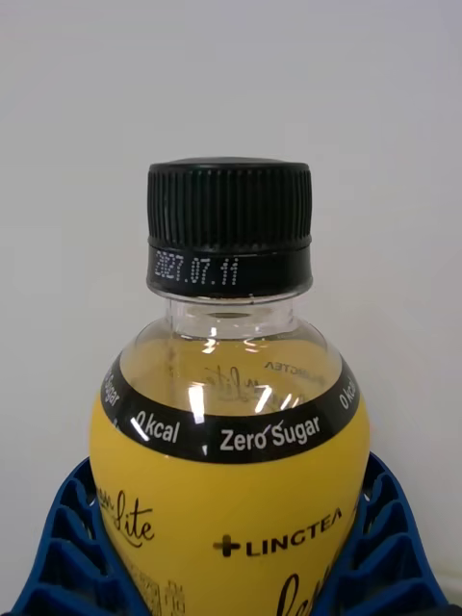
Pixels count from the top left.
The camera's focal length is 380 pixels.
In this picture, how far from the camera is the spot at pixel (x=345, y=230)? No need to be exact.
The camera is 7 inches from the spot at pixel (x=345, y=230).
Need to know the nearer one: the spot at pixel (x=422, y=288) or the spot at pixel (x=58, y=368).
The spot at pixel (x=422, y=288), I think.
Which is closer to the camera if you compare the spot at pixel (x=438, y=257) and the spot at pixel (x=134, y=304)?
I'd say the spot at pixel (x=438, y=257).
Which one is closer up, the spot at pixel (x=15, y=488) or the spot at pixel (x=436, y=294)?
Going with the spot at pixel (x=436, y=294).
